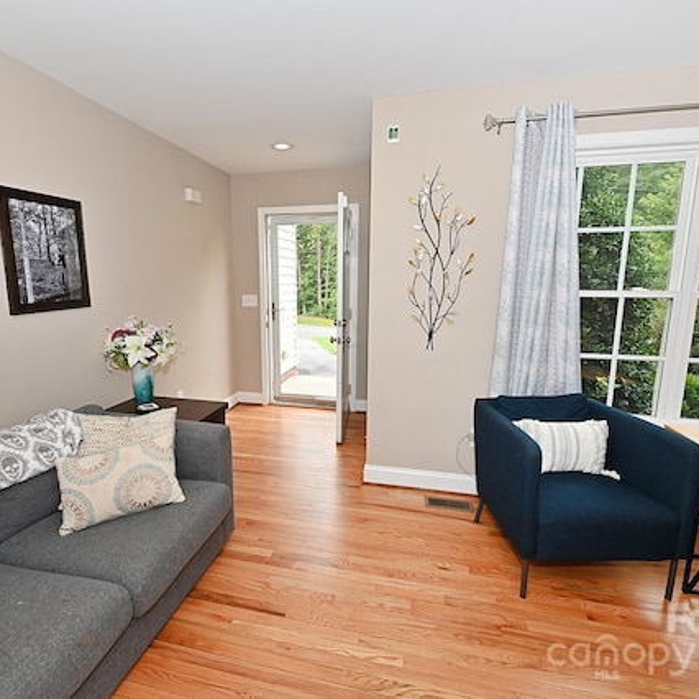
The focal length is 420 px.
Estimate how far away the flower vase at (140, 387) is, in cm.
260.4
